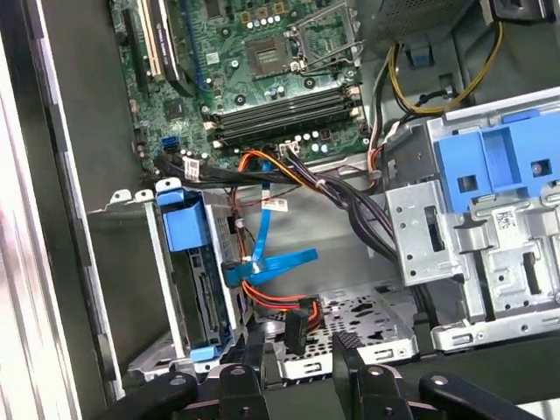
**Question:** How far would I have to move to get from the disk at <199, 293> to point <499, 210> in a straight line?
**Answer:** 7.8 inches

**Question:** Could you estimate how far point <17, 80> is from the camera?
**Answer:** 8.7 inches

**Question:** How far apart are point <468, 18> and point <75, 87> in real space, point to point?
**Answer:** 14.0 inches

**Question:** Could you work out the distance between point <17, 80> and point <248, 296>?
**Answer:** 9.1 inches

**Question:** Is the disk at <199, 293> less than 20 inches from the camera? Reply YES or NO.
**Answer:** YES

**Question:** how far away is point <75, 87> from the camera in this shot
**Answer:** 10.7 inches

